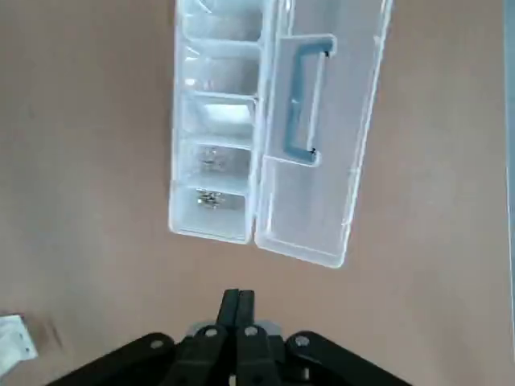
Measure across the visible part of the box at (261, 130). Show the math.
Real size ≈ 22.0 cm
Endpoints: (172, 127), (366, 134)
Size in pixels = √((366 − 172)² + (134 − 127)²) = 194 px
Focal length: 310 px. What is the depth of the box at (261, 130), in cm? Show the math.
Depth = focal length × real size ÷ size in pixels = 310 × 22.0 ÷ 194 = 35.2 cm
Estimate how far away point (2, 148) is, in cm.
53.2
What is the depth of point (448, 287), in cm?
45.7
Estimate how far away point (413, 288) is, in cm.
46.7
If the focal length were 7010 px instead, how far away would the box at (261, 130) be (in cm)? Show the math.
Depth = focal length × real size ÷ size in pixels = 7010 × 22.0 ÷ 194 = 794.9 cm
